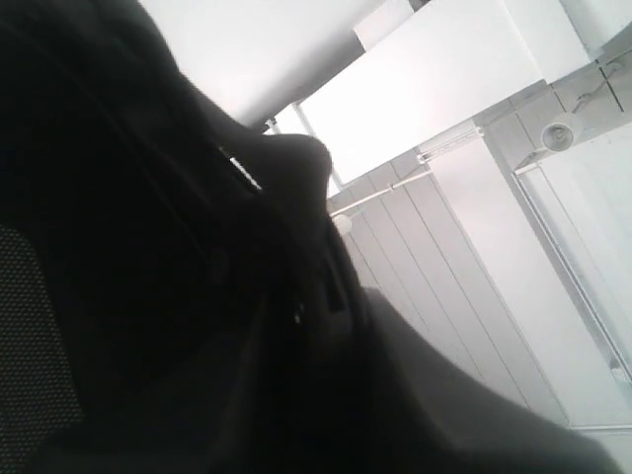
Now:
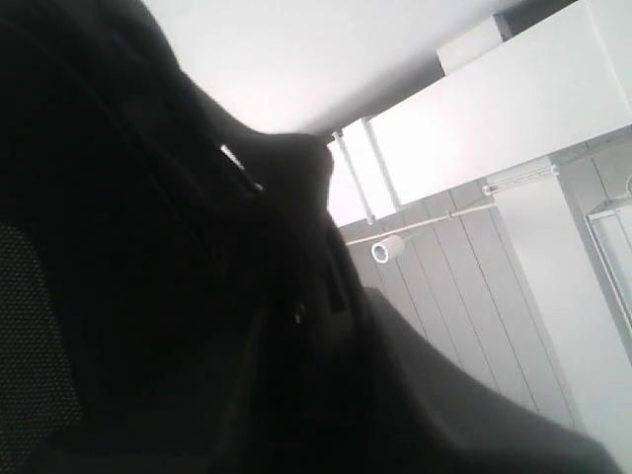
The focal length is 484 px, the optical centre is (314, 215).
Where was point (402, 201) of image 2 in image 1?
[343, 180]
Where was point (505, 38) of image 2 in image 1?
[415, 8]
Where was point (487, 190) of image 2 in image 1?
[421, 158]
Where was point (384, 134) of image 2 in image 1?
[317, 116]
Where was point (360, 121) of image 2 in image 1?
[292, 106]
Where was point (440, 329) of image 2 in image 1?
[401, 296]
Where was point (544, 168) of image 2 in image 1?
[470, 131]
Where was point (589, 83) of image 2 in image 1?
[498, 44]
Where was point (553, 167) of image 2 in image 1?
[478, 129]
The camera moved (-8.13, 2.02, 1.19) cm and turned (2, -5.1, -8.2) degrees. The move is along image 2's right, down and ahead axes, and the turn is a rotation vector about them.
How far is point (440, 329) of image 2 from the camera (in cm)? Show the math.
In image 1: (401, 296)
Lens distortion: small
Without the rotation = (401, 296) rotated by (-2, 5.1, 8.2) degrees = (433, 330)
Disparity in x = 433 − 440 = -7 px, too small to triangulate
Estimated depth ≈ 514.5 cm
